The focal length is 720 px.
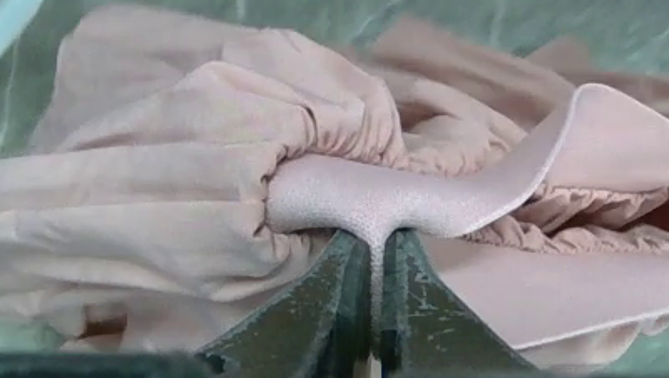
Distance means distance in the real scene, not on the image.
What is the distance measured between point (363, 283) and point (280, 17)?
0.371 meters

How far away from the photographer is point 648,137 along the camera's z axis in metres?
0.198

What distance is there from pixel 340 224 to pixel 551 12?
0.440 meters

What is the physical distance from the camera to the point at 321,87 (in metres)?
0.180

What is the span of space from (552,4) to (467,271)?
1.378ft

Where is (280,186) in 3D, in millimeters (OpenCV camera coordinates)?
(-11, -1, 156)

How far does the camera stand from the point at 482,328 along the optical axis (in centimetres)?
8.7

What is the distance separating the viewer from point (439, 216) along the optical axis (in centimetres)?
15.0

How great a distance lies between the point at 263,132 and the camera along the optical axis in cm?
16.5

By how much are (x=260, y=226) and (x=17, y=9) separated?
20.7 cm

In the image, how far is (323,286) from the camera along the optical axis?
104 mm

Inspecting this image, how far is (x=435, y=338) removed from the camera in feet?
0.276

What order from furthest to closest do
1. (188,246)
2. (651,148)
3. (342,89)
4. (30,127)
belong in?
(30,127)
(651,148)
(342,89)
(188,246)

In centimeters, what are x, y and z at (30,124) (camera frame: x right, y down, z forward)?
(-16.2, -3.5, 40.6)

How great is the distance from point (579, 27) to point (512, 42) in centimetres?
6.6

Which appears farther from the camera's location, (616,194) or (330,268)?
(616,194)

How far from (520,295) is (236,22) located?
0.323m

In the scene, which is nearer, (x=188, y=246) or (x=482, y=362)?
(x=482, y=362)

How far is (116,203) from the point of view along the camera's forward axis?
163 mm

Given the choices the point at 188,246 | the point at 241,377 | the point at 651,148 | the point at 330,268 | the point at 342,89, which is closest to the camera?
the point at 241,377

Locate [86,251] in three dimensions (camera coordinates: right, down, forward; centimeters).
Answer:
(-5.4, 1.4, 16.7)

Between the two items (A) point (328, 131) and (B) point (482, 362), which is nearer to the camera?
(B) point (482, 362)

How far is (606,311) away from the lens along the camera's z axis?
17.2 centimetres
